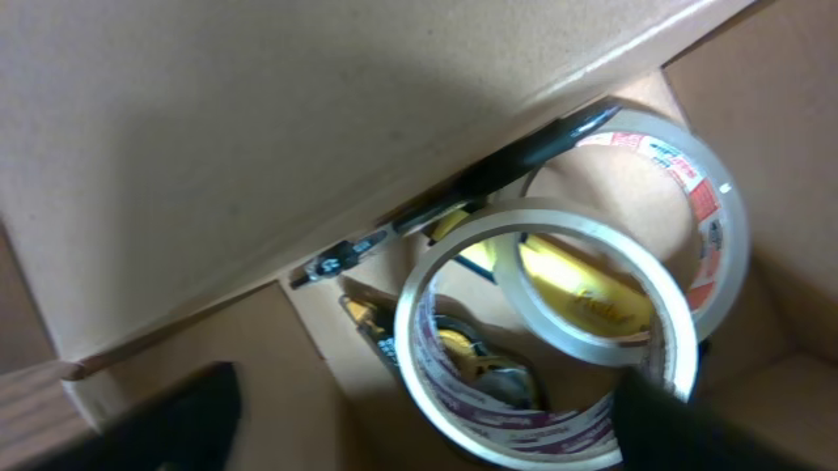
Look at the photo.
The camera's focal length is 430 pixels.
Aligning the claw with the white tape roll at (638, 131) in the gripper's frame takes 80 millimetres right and 38 millimetres up.
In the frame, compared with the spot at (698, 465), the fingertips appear higher.
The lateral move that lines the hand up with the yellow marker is 67 millimetres right.
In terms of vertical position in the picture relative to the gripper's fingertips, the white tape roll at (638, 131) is further up.
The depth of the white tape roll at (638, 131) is 155 millimetres.
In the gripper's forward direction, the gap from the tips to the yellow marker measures 65 millimetres.
